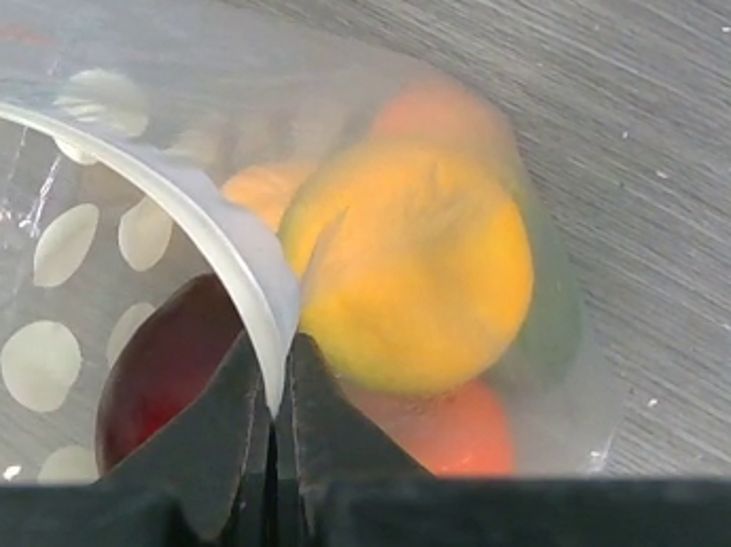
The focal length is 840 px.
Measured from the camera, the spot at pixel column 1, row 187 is 14.1 inches away.
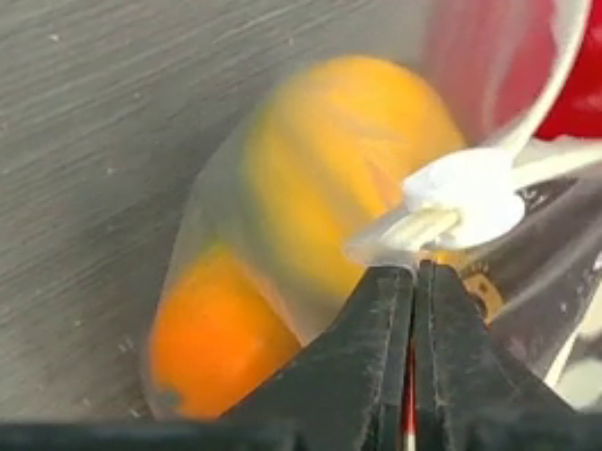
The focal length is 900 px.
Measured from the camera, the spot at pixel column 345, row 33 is 16.2 inches away.
